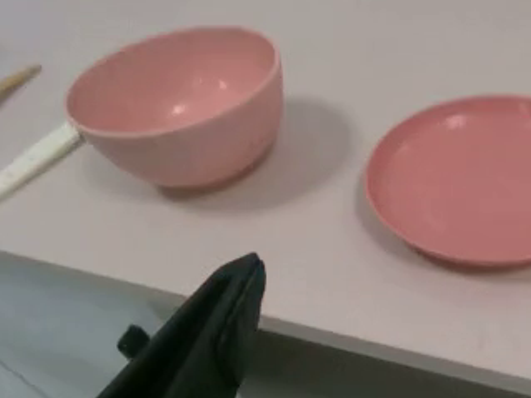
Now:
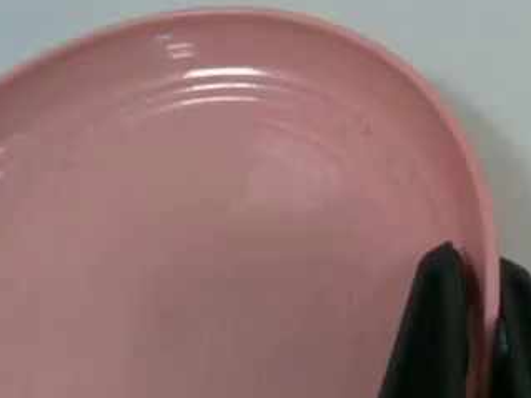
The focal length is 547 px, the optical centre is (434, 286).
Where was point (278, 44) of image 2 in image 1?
out of view
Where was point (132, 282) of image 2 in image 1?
[494, 184]
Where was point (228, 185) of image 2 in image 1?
[530, 160]
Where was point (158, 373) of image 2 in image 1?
[510, 210]
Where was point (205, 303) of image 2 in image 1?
[526, 193]
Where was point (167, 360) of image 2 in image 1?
[513, 207]
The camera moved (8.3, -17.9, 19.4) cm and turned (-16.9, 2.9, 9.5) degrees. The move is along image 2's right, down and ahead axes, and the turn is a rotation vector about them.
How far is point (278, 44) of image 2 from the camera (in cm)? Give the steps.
Match in image 1: out of view, so can't triangulate
Depth ≈ 15.3 cm
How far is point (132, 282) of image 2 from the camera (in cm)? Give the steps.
Match in image 1: (494, 184)
Lens distortion: small
Without the rotation = (494, 184) rotated by (16.9, -2.9, -9.5) degrees = (437, -4)
Parallax in x = 437 - 132 = 305 px
Pixels from centre = 437 - 434 = 3 px
Depth = (focal length * move right - pixels from centre * move ahead) / parallax = (547 * 8.3 - 3 * 19.4) / 305 = (4540.1 - 58.2) / 305 = 4481.9 / 305 = 14.7 cm
